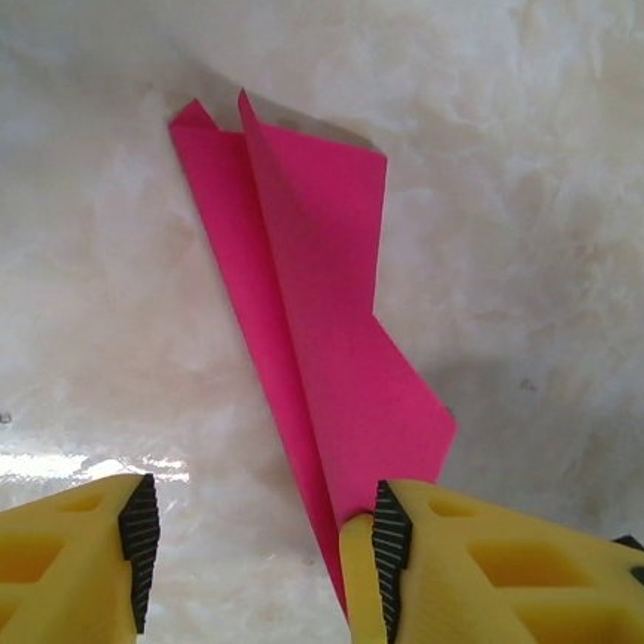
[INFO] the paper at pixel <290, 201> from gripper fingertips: 0.113 m
